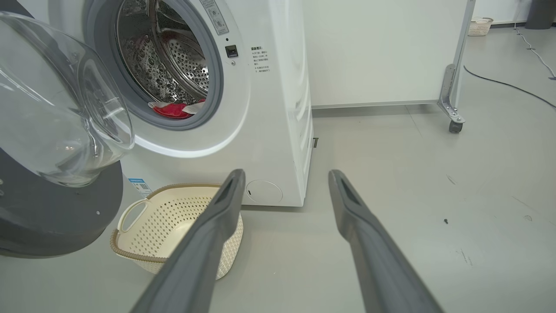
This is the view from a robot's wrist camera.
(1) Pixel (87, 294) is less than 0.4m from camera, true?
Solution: no
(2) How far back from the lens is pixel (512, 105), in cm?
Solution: 94.9cm
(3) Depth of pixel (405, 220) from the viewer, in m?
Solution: 0.583m
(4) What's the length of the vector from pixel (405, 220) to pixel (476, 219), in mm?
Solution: 179mm
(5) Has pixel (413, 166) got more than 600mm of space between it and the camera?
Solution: yes
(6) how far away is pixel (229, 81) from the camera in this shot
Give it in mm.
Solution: 455mm
